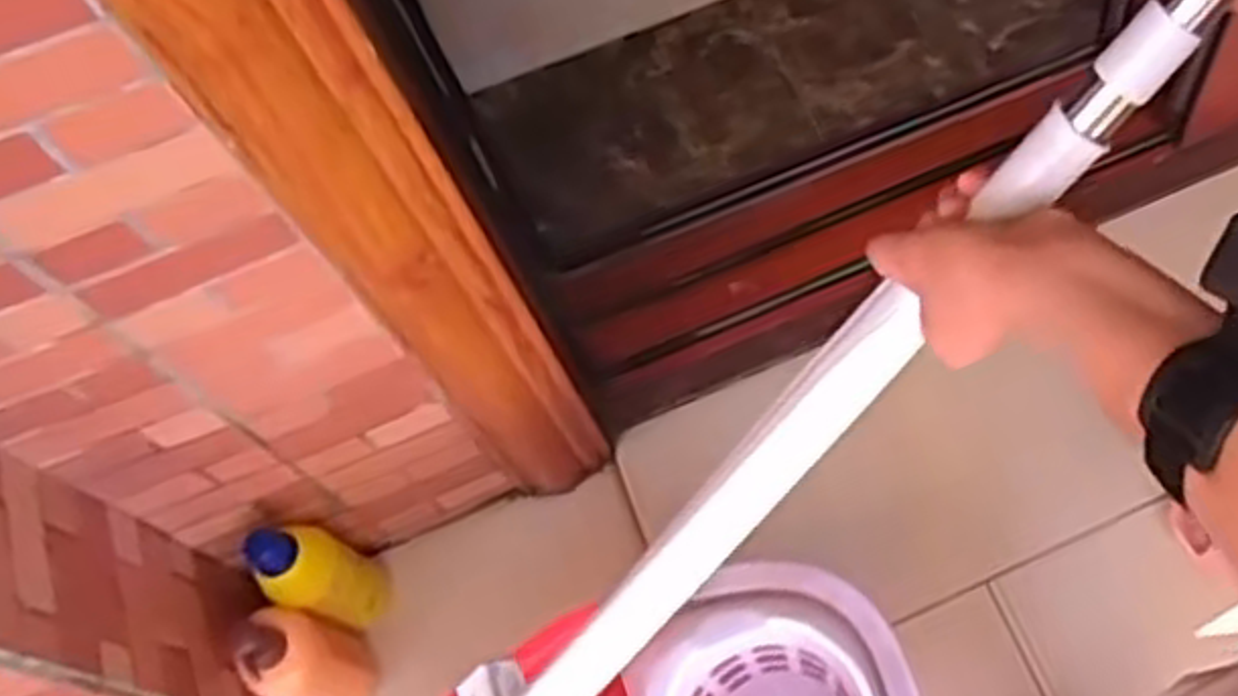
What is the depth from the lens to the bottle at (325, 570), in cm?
121.3
